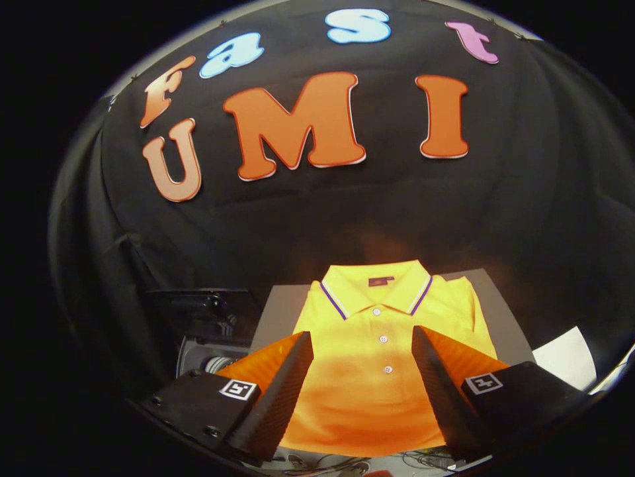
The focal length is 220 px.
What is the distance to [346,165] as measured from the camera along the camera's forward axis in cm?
60.3

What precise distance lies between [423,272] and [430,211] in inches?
16.66

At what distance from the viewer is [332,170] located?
24.27 inches

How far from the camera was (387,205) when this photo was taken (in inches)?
25.69

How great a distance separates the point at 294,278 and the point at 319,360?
671 mm

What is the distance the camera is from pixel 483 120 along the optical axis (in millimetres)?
442

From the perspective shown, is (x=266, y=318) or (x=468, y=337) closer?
(x=468, y=337)

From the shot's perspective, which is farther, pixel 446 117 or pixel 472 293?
pixel 446 117

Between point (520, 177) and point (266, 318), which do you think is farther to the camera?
point (520, 177)

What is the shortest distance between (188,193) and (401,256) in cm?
85.9

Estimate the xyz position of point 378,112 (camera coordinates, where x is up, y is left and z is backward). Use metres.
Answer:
(0.419, -0.153, -0.506)

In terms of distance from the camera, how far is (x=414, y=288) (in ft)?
0.923

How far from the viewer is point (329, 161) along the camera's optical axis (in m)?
0.603

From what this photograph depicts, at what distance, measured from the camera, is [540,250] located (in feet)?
2.001

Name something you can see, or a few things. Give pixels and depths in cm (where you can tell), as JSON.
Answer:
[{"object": "dark machine", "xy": [205, 331]}, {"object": "folded yellow-orange polo shirt", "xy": [364, 344], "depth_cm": 22.2}, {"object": "white sheet", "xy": [565, 358]}]

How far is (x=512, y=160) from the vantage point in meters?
0.477

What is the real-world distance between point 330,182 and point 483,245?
0.647 m

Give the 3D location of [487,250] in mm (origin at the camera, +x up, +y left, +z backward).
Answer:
(-51, -673, -675)
